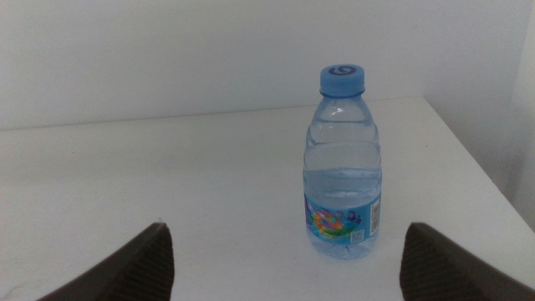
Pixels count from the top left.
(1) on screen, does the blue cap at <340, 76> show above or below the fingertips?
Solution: above
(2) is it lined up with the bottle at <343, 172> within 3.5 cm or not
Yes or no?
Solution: no
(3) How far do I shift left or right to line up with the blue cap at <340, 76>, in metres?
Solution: 0.042 m right
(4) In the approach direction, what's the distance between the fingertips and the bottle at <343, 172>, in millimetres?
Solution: 162 mm
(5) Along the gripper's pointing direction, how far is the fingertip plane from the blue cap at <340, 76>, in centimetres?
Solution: 15.4 cm
